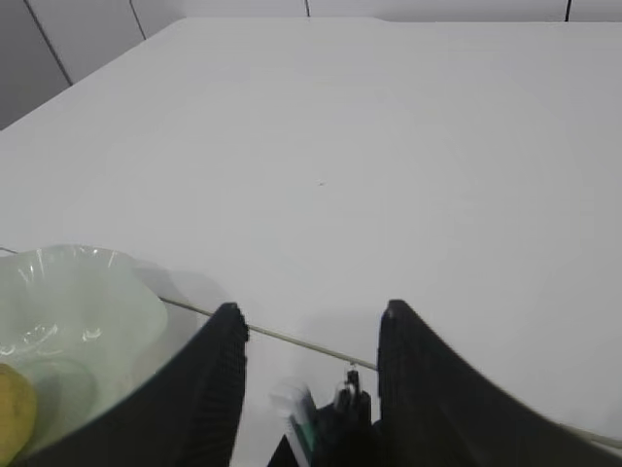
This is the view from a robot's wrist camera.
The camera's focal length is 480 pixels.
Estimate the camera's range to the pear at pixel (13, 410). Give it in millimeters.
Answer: roughly 279mm
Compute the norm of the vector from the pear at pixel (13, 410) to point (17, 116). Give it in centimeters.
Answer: roughly 112cm
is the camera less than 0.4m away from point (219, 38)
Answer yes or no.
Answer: no
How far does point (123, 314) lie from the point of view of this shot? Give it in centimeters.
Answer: roughly 33cm
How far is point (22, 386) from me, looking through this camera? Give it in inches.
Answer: roughly 12in
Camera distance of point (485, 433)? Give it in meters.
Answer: roughly 0.07m
